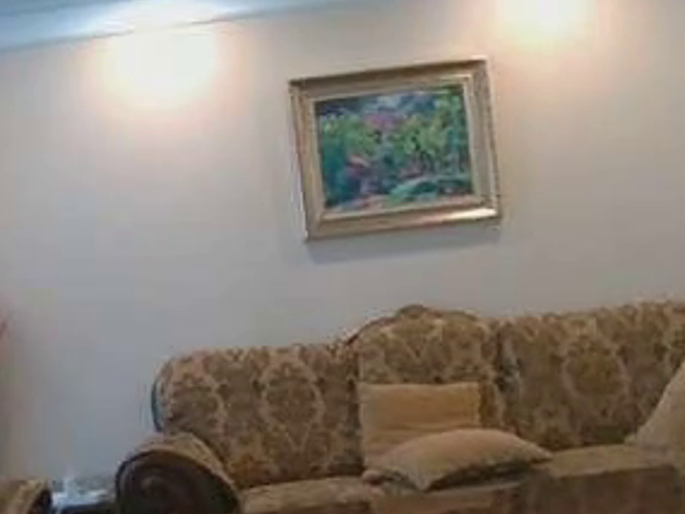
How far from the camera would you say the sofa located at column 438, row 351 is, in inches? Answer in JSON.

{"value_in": 144.5}

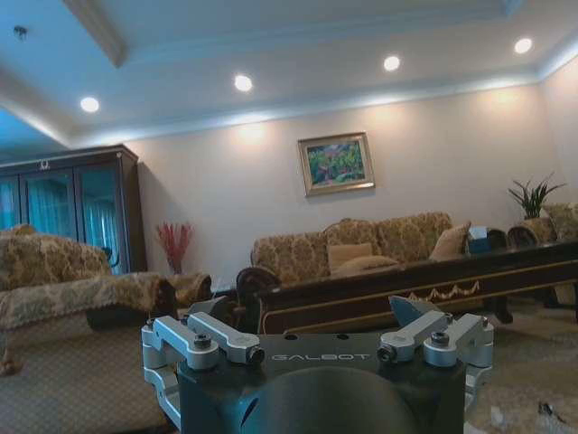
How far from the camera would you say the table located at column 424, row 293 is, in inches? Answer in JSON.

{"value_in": 67.7}

